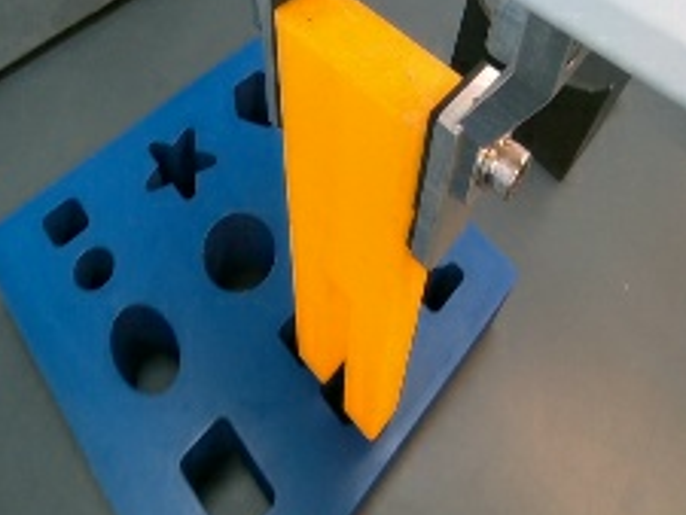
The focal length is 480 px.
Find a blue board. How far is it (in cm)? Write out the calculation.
Pixel: (150, 291)
Edge pixels: (43, 192), (376, 474)
Size in the image = √((376 − 43)² + (474 − 192)²) = 436 px
Real size ≈ 22.7 cm
Distance from the camera = focal length × real size / size in the image = 480 × 22.7 / 436 = 25.0 cm
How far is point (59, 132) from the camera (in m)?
0.367
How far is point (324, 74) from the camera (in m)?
0.123
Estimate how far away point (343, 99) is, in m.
0.122
